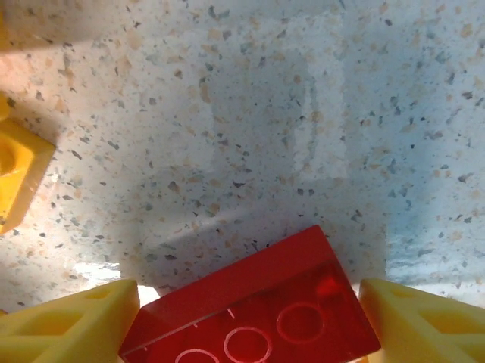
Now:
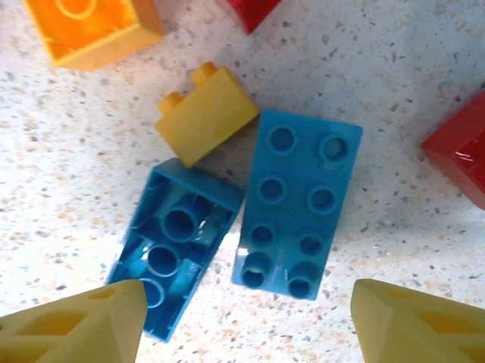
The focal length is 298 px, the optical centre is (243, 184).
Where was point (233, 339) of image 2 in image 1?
out of view
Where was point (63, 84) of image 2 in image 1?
out of view
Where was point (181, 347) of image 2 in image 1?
out of view
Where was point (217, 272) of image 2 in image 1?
out of view
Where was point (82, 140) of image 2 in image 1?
out of view
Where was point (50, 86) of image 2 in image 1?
out of view
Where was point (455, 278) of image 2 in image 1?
out of view
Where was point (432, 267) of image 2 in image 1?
out of view
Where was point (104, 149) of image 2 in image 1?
out of view
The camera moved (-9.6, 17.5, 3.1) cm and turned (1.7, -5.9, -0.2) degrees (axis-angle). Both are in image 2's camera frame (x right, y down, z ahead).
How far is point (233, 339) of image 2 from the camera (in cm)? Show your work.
In image 1: out of view, so can't triangulate
Depth: about 13.9 cm
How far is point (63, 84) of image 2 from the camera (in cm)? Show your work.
In image 1: out of view, so can't triangulate
Depth: about 11.7 cm
